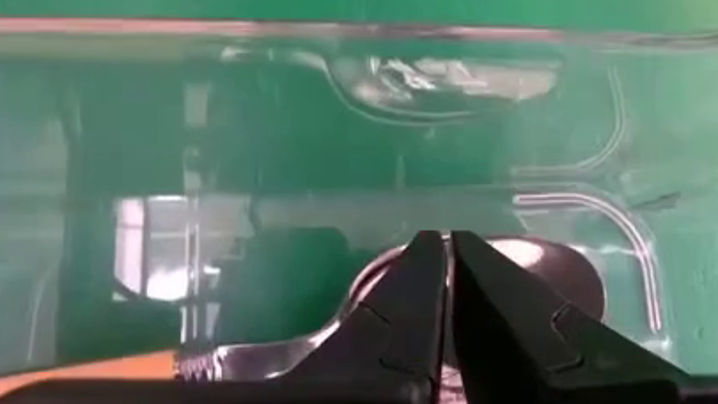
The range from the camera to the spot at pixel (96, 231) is 141 millimetres.
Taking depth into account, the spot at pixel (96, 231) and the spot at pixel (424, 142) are 84 millimetres apart.
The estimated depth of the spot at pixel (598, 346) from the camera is 64 millimetres.
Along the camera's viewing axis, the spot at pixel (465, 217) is 154 millimetres out.
